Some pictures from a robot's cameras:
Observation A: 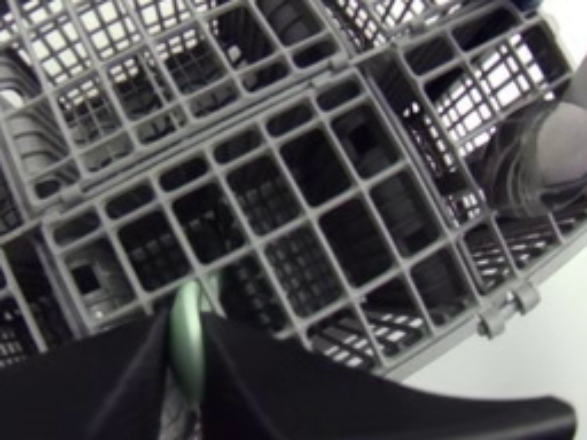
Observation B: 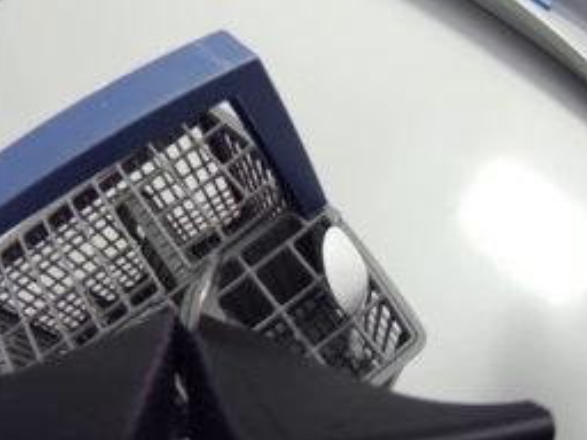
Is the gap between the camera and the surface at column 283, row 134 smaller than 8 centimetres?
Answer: no
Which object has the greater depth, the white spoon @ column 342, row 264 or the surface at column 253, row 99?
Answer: white spoon @ column 342, row 264
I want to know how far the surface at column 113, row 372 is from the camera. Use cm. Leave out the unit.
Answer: 6.7
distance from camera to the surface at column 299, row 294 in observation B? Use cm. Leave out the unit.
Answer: 18.8
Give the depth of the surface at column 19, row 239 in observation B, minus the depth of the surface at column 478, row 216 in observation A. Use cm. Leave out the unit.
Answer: 8.3
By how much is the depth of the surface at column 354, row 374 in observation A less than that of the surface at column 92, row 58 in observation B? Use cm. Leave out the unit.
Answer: 36.1
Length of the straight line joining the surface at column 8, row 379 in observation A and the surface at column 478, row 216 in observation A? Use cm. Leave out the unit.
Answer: 11.0
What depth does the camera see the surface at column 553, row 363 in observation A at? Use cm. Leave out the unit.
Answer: 25.0
